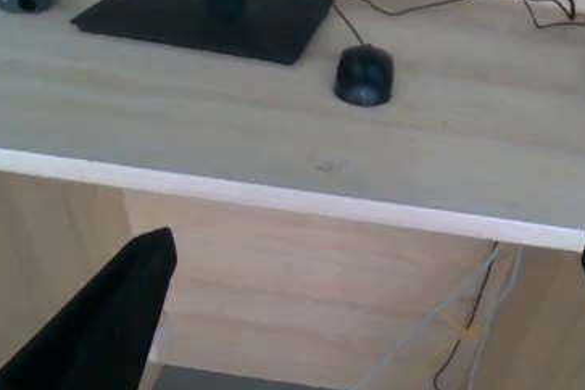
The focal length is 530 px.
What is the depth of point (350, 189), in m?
0.35
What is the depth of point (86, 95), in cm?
40.7
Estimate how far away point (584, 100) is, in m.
0.49
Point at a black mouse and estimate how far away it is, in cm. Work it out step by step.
Pixel: (365, 79)
Opposite edges: (337, 75), (392, 75)
Span in the image = 392 − 337 = 55 px
Actual span ≈ 4.6 cm
Distance = focal length × actual span ÷ span in the image = 530 × 4.6 ÷ 55 = 44.3 cm
